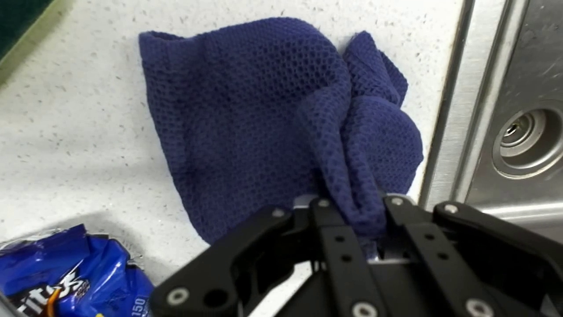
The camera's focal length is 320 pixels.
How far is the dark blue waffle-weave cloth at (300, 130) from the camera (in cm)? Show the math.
Real size ≈ 15.1 cm
Edges: (162, 146), (409, 118)
Size in the image = √((409 - 162)² + (146 - 118)²) = 249 px
Distance = focal length × real size / size in the image = 320 × 15.1 / 249 = 19.4 cm
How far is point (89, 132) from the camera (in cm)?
22.9
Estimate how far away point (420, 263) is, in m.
0.089
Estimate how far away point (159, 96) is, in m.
0.192
